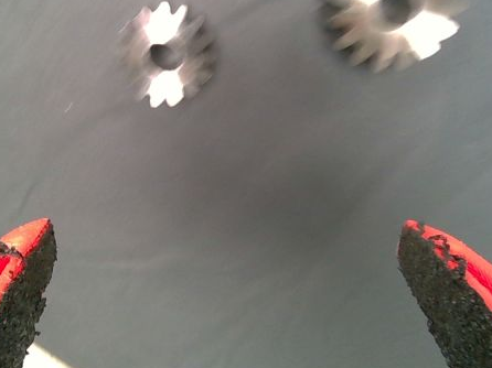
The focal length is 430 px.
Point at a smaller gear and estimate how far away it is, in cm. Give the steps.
Pixel: (169, 53)
Edges: (128, 67), (211, 37)
Size in the image = sqrt((211 - 128)^2 + (67 - 37)^2) = 88 px
Physical size: about 3.9 cm
Distance from the camera = focal length * physical size / size in the image = 430 * 3.9 / 88 = 19.1 cm
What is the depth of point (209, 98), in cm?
20.9
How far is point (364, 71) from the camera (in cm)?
19.8
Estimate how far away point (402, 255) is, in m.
0.096
